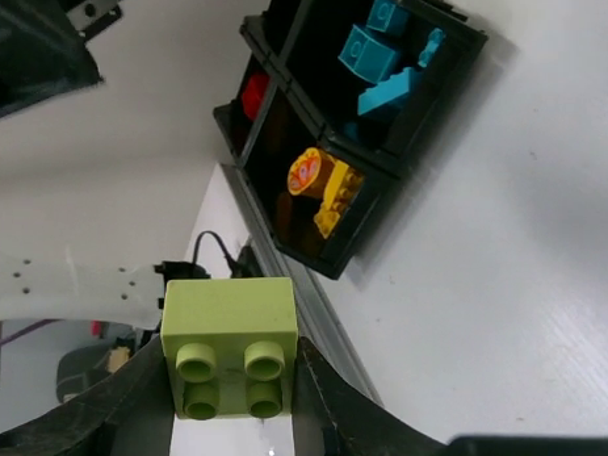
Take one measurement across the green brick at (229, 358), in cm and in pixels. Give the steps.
Physical span ≈ 3.6 cm
Opposite edges: (228, 280), (231, 416)
Span in the image = √((231 − 228)² + (416 − 280)²) = 136 px
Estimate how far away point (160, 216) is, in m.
0.90
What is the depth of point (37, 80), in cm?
19.1
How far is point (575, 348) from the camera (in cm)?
31.3
